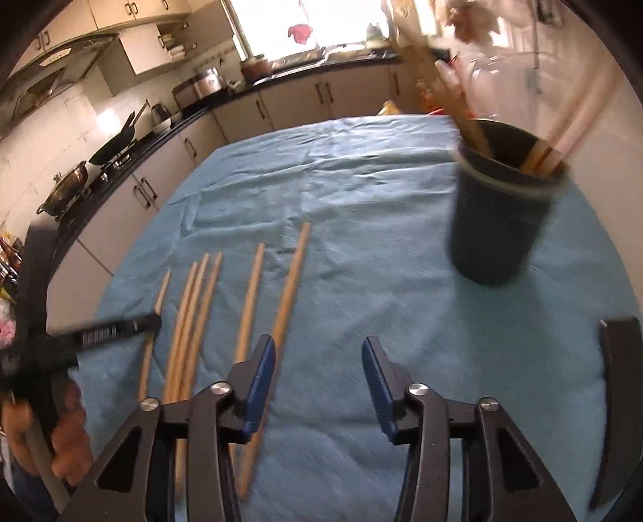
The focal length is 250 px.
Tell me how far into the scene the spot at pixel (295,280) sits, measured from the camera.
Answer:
About 201mm.
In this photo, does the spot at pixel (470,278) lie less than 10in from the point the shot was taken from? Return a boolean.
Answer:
True
